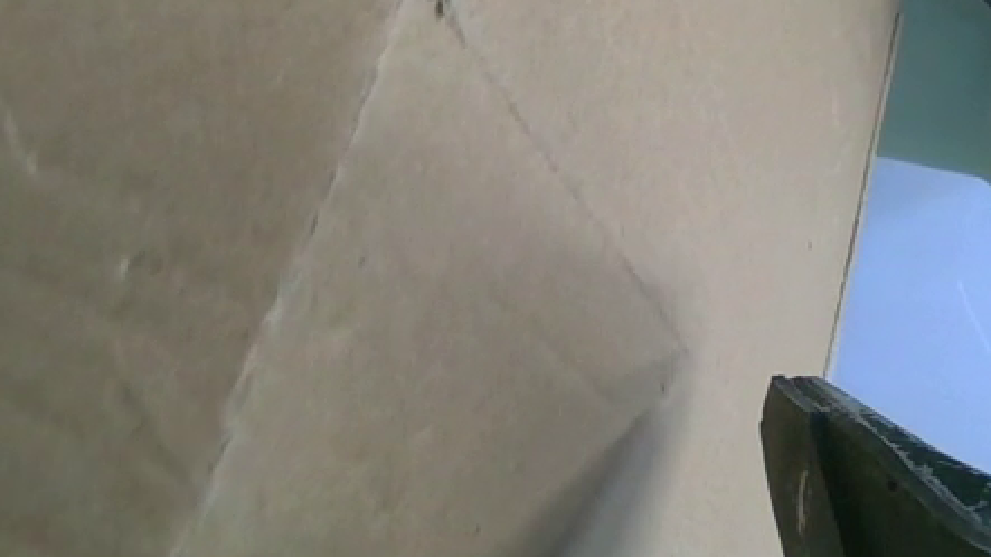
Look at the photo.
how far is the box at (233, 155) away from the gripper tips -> 3.2 inches
